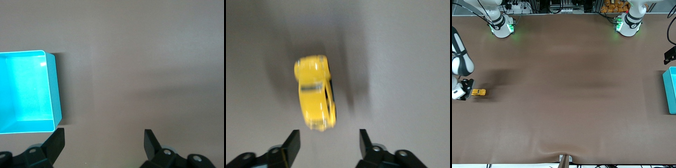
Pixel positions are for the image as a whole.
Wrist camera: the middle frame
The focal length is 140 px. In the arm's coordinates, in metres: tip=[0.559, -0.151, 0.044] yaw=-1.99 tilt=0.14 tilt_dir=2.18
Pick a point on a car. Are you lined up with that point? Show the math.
Car: at (316, 93)
Going straight down, the gripper lands at: (333, 116)
Error right in the picture ≈ -0.015 m
Error up in the picture ≈ 0.050 m
Picture right, in the arm's axes = (cos(yaw), sin(yaw)) = (cos(-1.99), sin(-1.99)) = (-0.407, -0.913)
Picture up, in the arm's axes = (-sin(yaw), cos(yaw)) = (0.913, -0.407)
Move = error right * picture right + error up * picture up = -0.015 * (-0.407, -0.913) + 0.050 * (0.913, -0.407) = (0.052, -0.007) m
Goal = tip + move = (0.559, -0.151) + (0.052, -0.007) = (0.611, -0.158) m
Length of the move = sqrt(0.052^2 + (-0.007)^2) = 0.052 m
Lined up (within 0.02 m)? 0.052 >= 0.02, so no
